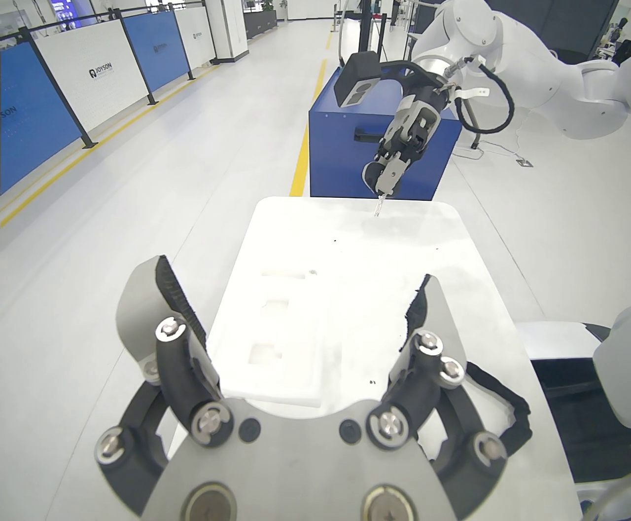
Along the viewing direction, how far away is point x=76, y=478? Reply in plain English.
0.71 metres from the camera.
Which is the closer of the two, point x=297, y=182 or point x=473, y=229? Reply in plain English.
Point x=473, y=229, it seems.
how far point x=516, y=268 from point x=211, y=265
Reply in plain English.
Close to 1.76 metres.
Which is closer to the camera if you compare point x=516, y=268 and point x=125, y=221? Reply in plain English.
Pretty sure it's point x=516, y=268.
Looking at this photo, what's the depth of point x=211, y=265? Reply in plain English.
About 1.37 metres from the camera.
How far off is point x=485, y=259 from whoever took this picture? Reply in plain English.
Looks like 1.35 metres.
